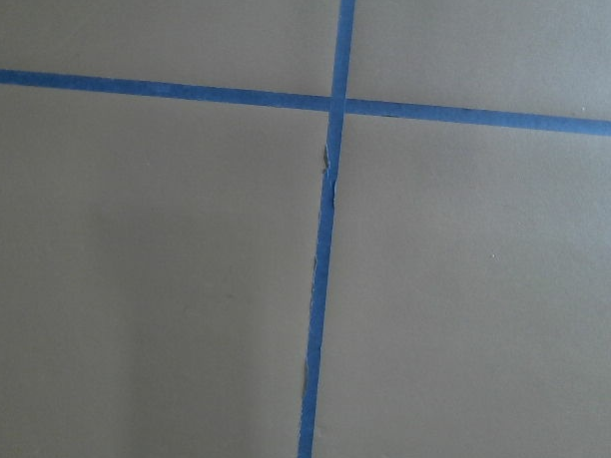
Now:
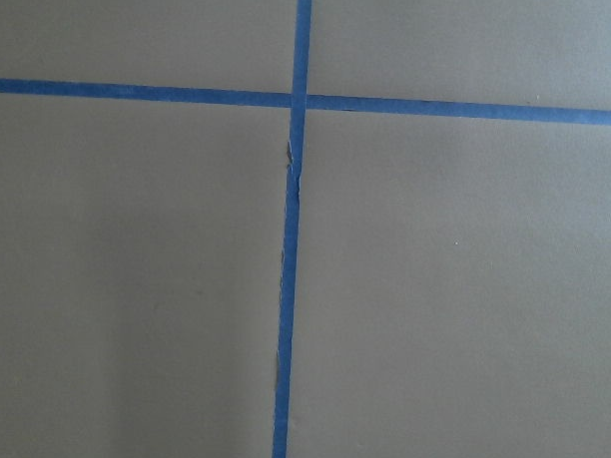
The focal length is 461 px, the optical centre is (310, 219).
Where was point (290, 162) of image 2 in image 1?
[326, 166]
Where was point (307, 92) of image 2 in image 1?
[347, 96]
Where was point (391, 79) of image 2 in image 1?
[433, 85]
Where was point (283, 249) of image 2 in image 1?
[315, 255]
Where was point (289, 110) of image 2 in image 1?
[327, 113]
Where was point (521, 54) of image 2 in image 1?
[568, 64]
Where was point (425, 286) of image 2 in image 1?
[460, 298]
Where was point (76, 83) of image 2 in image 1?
[112, 79]
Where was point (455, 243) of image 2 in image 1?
[492, 256]
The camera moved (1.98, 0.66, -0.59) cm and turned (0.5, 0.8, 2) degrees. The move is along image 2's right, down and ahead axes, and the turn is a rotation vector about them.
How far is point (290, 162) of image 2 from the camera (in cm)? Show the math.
Match in image 1: (326, 166)
Lens distortion: small
Corrected for the turn = (326, 166) rotated by (-0.5, -0.8, -2) degrees = (318, 170)
Parallax in x = 318 − 290 = 28 px
Pixels from centre = 318 − 310 = 8 px
Depth = (focal length × move right − pixels from centre × move ahead) ÷ parallax = (461 × 1.98 − 8 × (-0.59)) ÷ 28 = (912.78 − (-4.72)) ÷ 28 = 917.5 ÷ 28 = 32.8 cm
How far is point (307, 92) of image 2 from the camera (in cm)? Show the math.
Match in image 1: (347, 96)
Lens distortion: small
Corrected for the turn = (347, 96) rotated by (-0.5, -0.8, -2) degrees = (336, 99)
Parallax in x = 336 − 307 = 29 px
Pixels from centre = 336 − 310 = 26 px
Depth = (focal length × move right − pixels from centre × move ahead) ÷ parallax = (461 × 1.98 − 26 × (-0.59)) ÷ 29 = (912.78 − (-15.34)) ÷ 29 = 928.12 ÷ 29 = 32.0 cm
